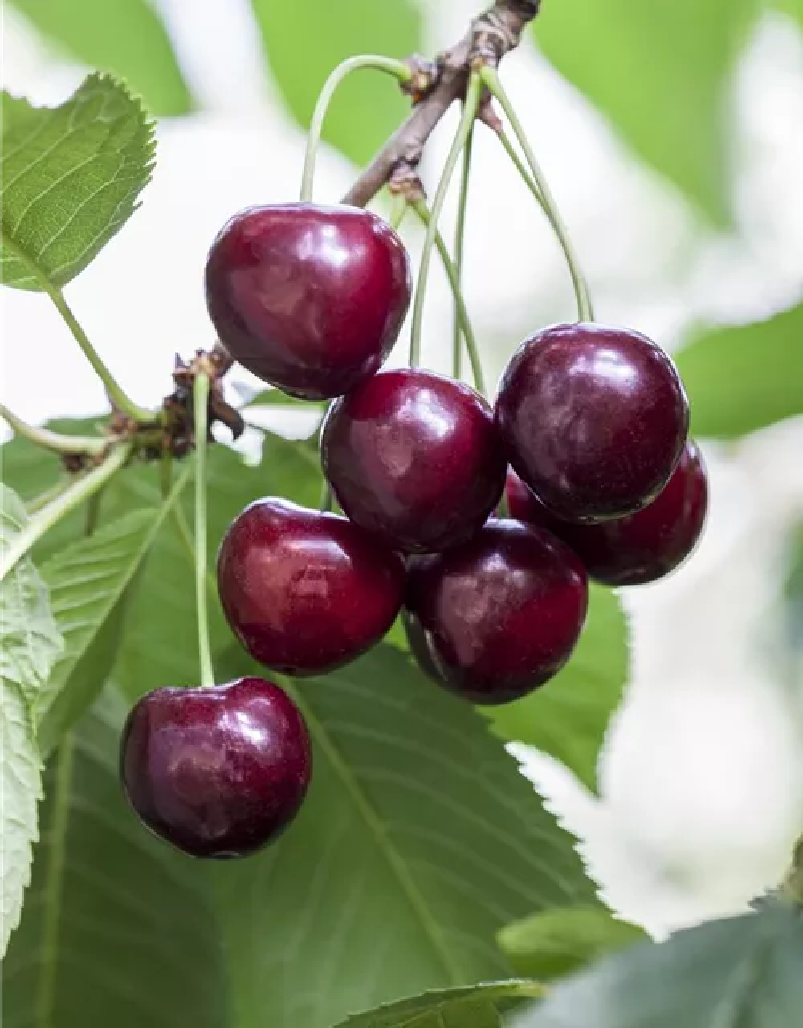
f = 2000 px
What's the camera's distance to the cluster of cherries (cm)?
23 cm
What's farther from the viewpoint: the point at (206, 410) or the point at (749, 410)?
The point at (749, 410)
depth of the green stem near (199, 524)
(Unit: cm)
25 cm
